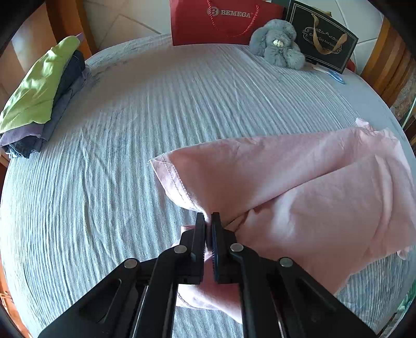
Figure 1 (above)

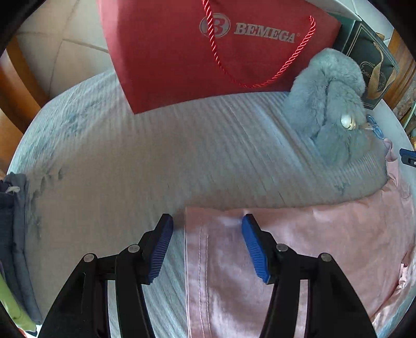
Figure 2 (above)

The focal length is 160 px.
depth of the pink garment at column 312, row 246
The pink garment at column 312, row 246 sits 0.111 m from the camera.
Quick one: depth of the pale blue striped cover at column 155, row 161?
The range from the camera to the pale blue striped cover at column 155, row 161 is 0.144 m.
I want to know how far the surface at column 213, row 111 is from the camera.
The distance between the lens and the surface at column 213, row 111 is 0.168 m.
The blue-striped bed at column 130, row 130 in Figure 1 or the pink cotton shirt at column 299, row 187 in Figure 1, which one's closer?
Comparing how far the pink cotton shirt at column 299, row 187 in Figure 1 and the blue-striped bed at column 130, row 130 in Figure 1 are from the camera, the nearer is the pink cotton shirt.
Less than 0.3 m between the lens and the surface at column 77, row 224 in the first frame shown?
Yes.
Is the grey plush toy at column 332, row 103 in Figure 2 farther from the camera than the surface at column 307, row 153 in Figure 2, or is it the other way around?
Of the grey plush toy at column 332, row 103 in Figure 2 and the surface at column 307, row 153 in Figure 2, the one sitting further away is the surface at column 307, row 153 in Figure 2.
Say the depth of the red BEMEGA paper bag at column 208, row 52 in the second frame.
The red BEMEGA paper bag at column 208, row 52 in the second frame has a depth from the camera of 0.111 m.
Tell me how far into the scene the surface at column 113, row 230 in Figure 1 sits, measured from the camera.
Measured from the camera, the surface at column 113, row 230 in Figure 1 is 0.125 m away.
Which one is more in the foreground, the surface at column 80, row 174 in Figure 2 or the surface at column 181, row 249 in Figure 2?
The surface at column 80, row 174 in Figure 2 and the surface at column 181, row 249 in Figure 2 differ in depth, and the closer of them is the surface at column 181, row 249 in Figure 2.
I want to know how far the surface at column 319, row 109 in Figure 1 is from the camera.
The surface at column 319, row 109 in Figure 1 is at a depth of 0.197 m.
